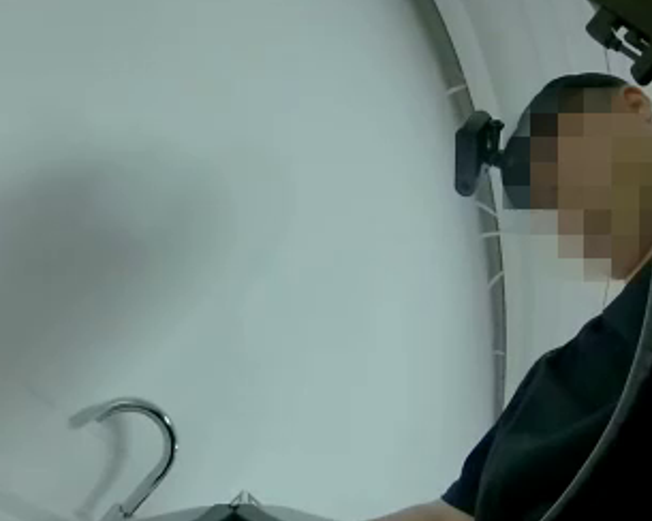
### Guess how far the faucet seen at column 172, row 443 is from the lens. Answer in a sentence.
The distance between the lens and the faucet seen at column 172, row 443 is 41.9 cm.

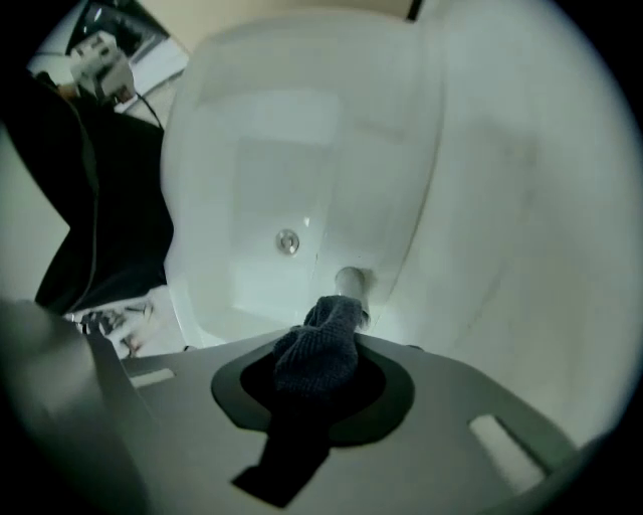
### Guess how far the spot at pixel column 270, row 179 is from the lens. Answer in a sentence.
The distance between the lens and the spot at pixel column 270, row 179 is 24.2 cm.

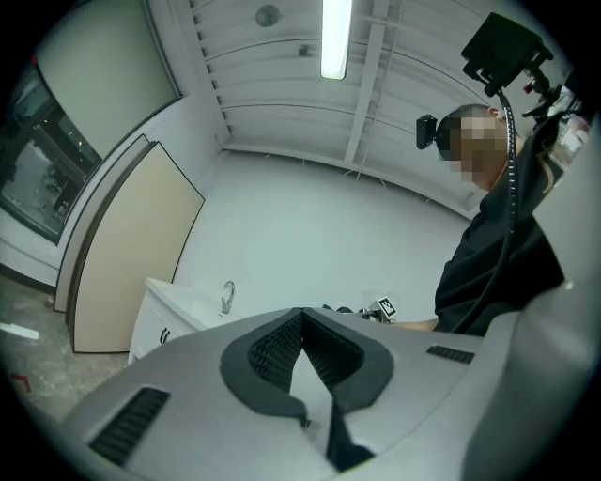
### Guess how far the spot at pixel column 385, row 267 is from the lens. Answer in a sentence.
The distance between the lens and the spot at pixel column 385, row 267 is 123.0 cm.

